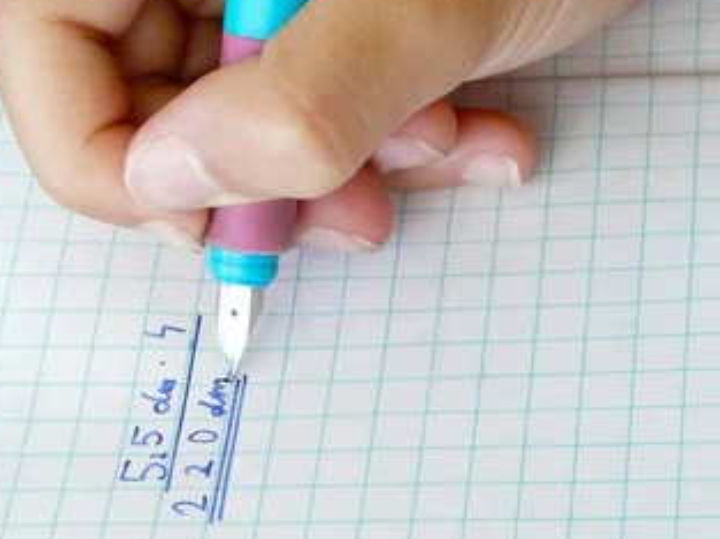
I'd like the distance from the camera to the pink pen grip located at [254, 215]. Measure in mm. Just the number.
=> 413
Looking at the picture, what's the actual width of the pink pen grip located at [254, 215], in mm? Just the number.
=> 10
